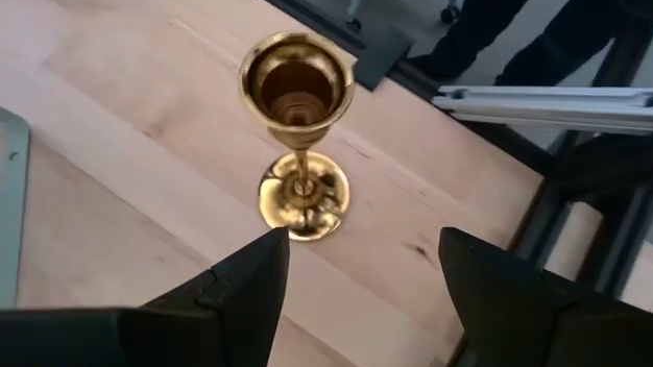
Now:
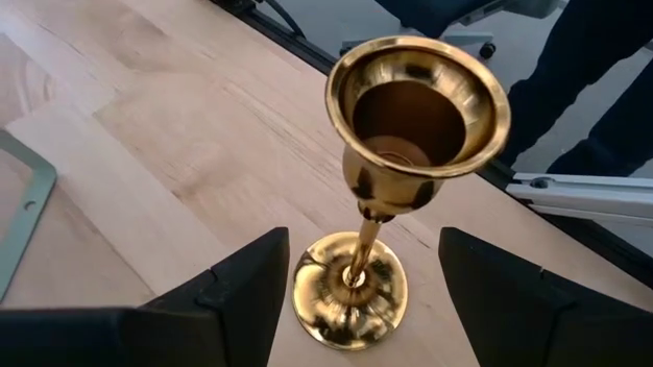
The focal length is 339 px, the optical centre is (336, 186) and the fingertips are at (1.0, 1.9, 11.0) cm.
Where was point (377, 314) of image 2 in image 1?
[326, 210]
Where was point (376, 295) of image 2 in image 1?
[323, 198]
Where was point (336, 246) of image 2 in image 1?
[292, 162]
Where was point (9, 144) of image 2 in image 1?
out of view
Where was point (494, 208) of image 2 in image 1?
[422, 118]
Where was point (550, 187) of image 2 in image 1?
[466, 97]
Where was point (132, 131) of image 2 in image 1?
[88, 77]
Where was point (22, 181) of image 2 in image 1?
out of view
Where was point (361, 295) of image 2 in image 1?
[312, 199]
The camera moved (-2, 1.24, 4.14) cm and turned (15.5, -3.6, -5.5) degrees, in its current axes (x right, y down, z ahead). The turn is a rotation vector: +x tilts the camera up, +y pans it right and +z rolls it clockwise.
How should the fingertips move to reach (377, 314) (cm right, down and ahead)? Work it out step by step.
In image 1: (326, 210)
Lens distortion: small
Corrected for the turn = (326, 210) rotated by (-15.5, 3.6, 5.5) degrees = (340, 306)
Shift in x = 340 - 377 = -37 px
Pixels from centre = 340 - 336 = 4 px
Depth = (focal length * move right - pixels from centre * move ahead) / shift = (339 * (-2) - 4 * 4.14) / (-37) = (-678 - 16.56) / (-37) = -694.56 / (-37) = 18.8 cm
Right of the camera = (x - centre x) * depth / focal length = (377 - 336) * 18.8 / 339 = 2.3 cm
Down from the camera = (y - centre y) * depth / focal length = (314 - 186) * 18.8 / 339 = 7.1 cm
From the fingertips = (right, down, depth) - fingertips = (2.3, 7.1, 18.8) - (1.0, 1.9, 11.0) = (1.3, 5.2, 7.8) cm
If I closed now, would that point be between the fingertips? no
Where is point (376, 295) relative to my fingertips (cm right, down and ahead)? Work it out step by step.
In image 1: (323, 198)
Lens distortion: small
Corrected for the turn = (323, 198) rotated by (-15.5, 3.6, 5.5) degrees = (339, 293)
Shift in x = 339 - 376 = -37 px
Pixels from centre = 339 - 336 = 3 px
Depth = (focal length * move right - pixels from centre * move ahead) / shift = (339 * (-2) - 3 * 4.14) / (-37) = (-678 - 12.42) / (-37) = -690.42 / (-37) = 18.7 cm
Right of the camera = (x - centre x) * depth / focal length = (376 - 336) * 18.7 / 339 = 2.2 cm
Down from the camera = (y - centre y) * depth / focal length = (295 - 186) * 18.7 / 339 = 6.0 cm
From the fingertips = (right, down, depth) - fingertips = (2.2, 6.0, 18.7) - (1.0, 1.9, 11.0) = (1.2, 4.1, 7.7) cm
If I closed now, would that point be between the fingertips? no
